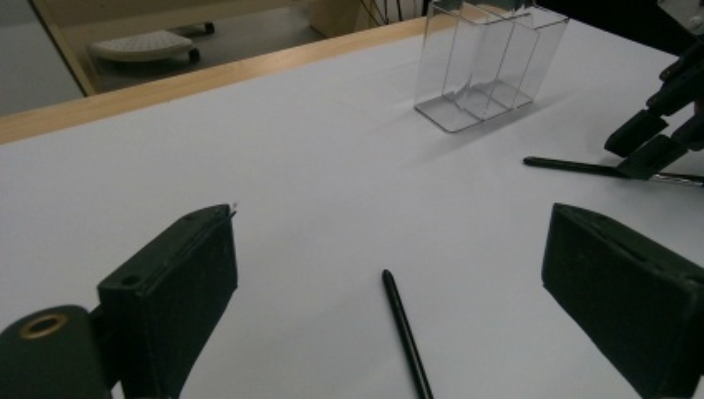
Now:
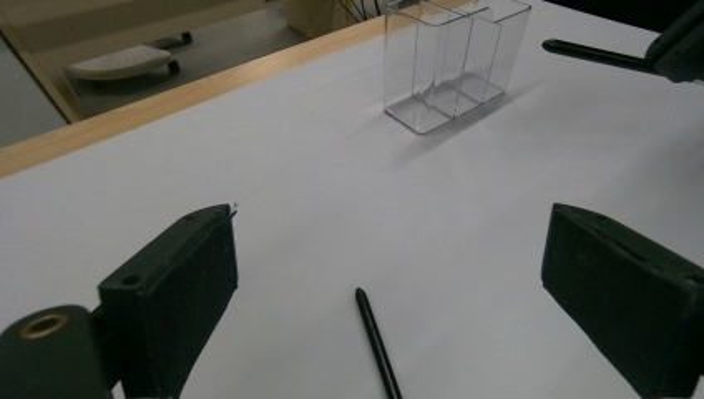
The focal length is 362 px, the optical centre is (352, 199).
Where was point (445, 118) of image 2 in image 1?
[474, 120]
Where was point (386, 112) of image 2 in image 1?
[415, 109]
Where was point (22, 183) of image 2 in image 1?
[57, 142]
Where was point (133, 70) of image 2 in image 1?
[154, 54]
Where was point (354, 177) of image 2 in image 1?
[383, 166]
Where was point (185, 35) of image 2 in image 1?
[208, 26]
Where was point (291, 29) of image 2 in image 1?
[312, 29]
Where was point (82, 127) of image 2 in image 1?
[114, 96]
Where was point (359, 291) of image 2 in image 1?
[386, 273]
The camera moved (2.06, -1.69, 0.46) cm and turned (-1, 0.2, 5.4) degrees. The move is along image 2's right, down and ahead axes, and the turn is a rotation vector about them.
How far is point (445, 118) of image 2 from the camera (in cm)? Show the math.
Match in image 1: (474, 120)
Lens distortion: small
Corrected for the turn = (474, 120) rotated by (1, -0.2, -5.4) degrees = (465, 102)
Disparity in x = 465 - 445 = 20 px
Pixels from centre = 465 - 352 = 113 px
Depth = (focal length * move right - pixels from centre * move ahead) / disparity = (362 * 2.06 - 113 * 0.46) / 20 = (745.72 - 51.98) / 20 = 693.74 / 20 = 34.7 cm
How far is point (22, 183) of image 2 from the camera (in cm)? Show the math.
Match in image 1: (57, 142)
Lens distortion: small
Corrected for the turn = (57, 142) rotated by (1, -0.2, -5.4) degrees = (50, 164)
Disparity in x = 50 - 22 = 28 px
Pixels from centre = 50 - 352 = -302 px
Depth = (focal length * move right - pixels from centre * move ahead) / disparity = (362 * 2.06 - (-302) * 0.46) / 28 = (745.72 - (-138.92)) / 28 = 884.64 / 28 = 31.6 cm
